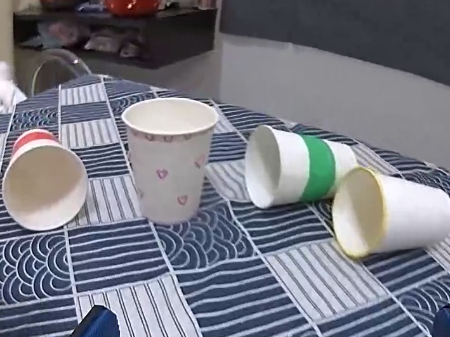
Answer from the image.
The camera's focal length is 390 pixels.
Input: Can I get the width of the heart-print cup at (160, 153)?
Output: 6.1 cm
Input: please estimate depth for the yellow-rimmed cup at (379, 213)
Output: 29.3 cm
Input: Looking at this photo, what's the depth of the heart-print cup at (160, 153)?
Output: 27.3 cm
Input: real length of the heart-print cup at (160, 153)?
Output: 10.5 cm
